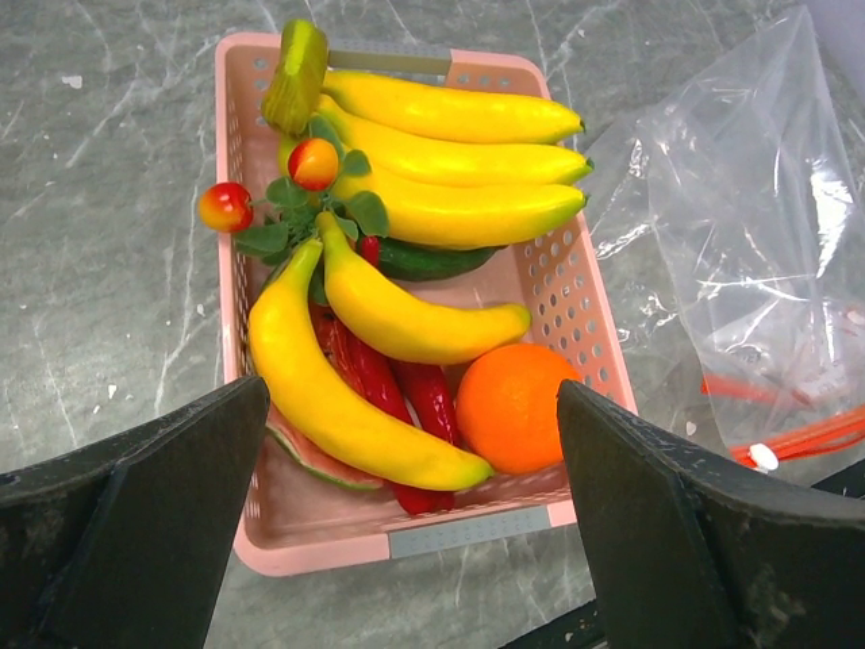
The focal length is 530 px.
Measured left/right from the fingertips, the yellow banana at (346, 426) sits 43 mm left.
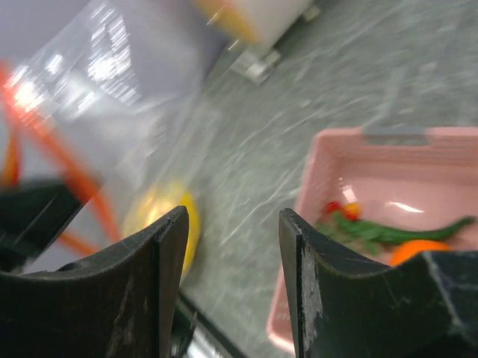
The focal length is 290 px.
Measured left/right from the fingertips, the orange at (407, 250) sits 191 mm right.
